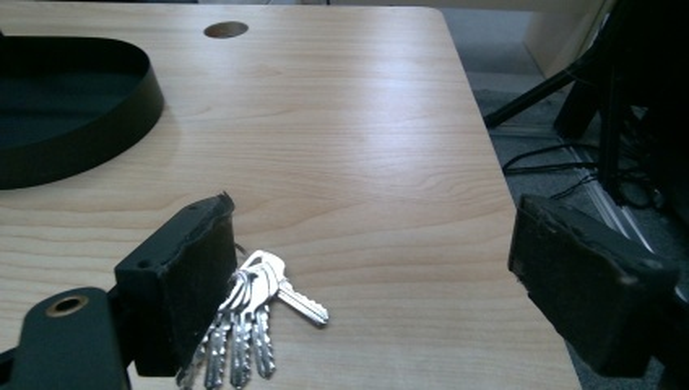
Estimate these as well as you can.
Operator: For the log: distance between point (242, 64) and point (142, 179)? Use cm. Just the number.
Robot: 16.3
Operator: From this vantage point, how far off is point (23, 145)? Use cm. Just the number.
Robot: 20.3
Operator: Compute the depth of point (242, 64) in camera coordinates. Use cm. Just the number.
Robot: 33.4
Operator: Tell me which of point (140, 25) and point (142, 179) is more distant from the lens.
Robot: point (140, 25)
Operator: Tell me which of point (307, 324) and point (161, 104) is more distant from the lens.
Robot: point (161, 104)
Operator: What's the camera's distance to point (595, 164)? Use cm. Just the number.
Robot: 112.5
Operator: Distance between point (595, 164) and point (23, 145) please
Use cm. Just the number.
Robot: 135.7
